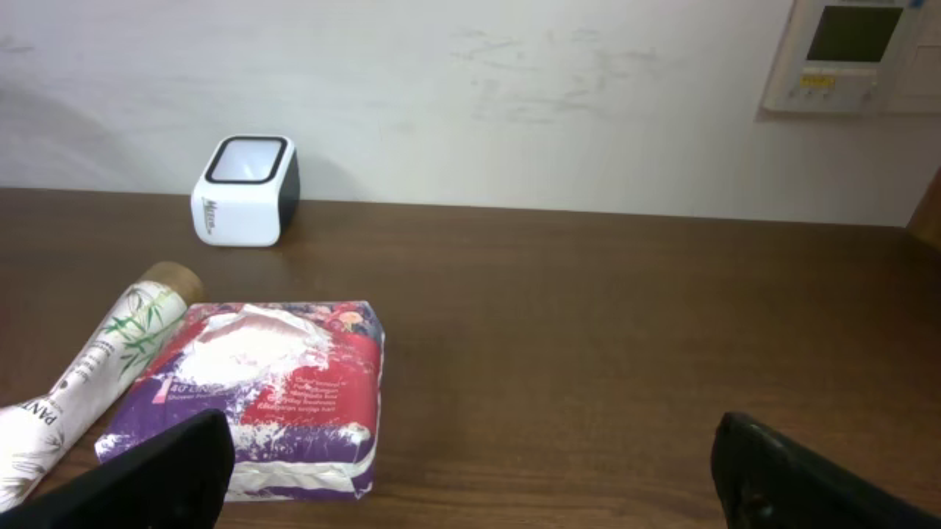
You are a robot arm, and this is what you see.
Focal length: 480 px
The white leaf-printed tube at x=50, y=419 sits 11.3 inches from the gripper's fingertips.
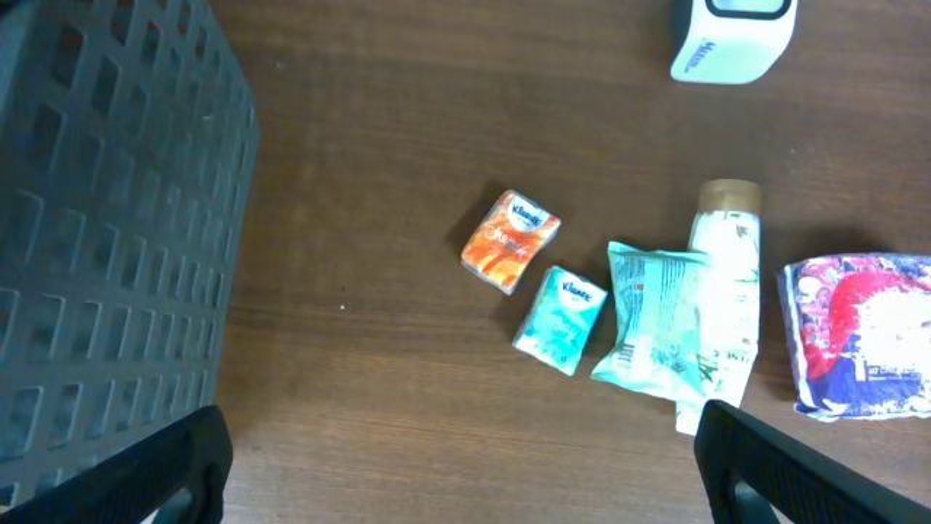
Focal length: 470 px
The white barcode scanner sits 17.6 inches from the gripper's fingertips.
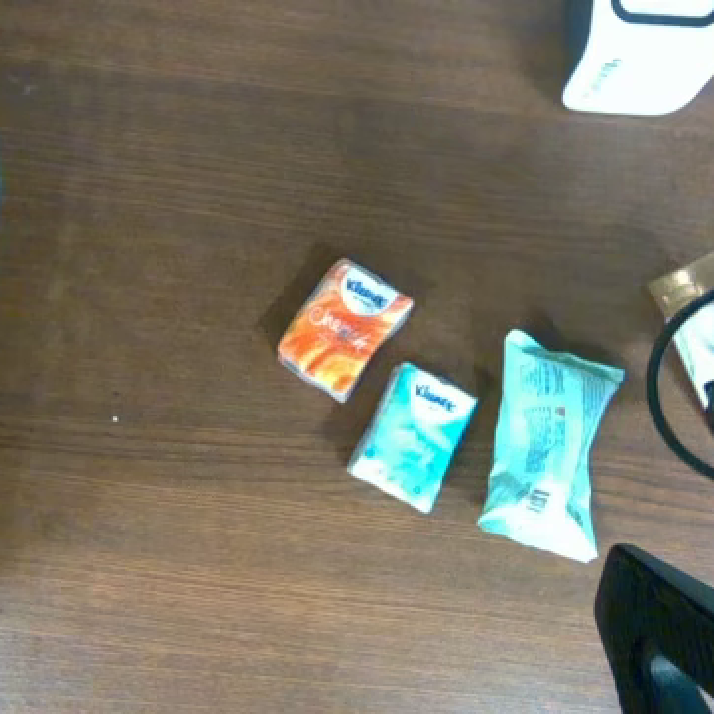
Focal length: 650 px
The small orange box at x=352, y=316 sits 12.2 inches from the gripper's fingertips.
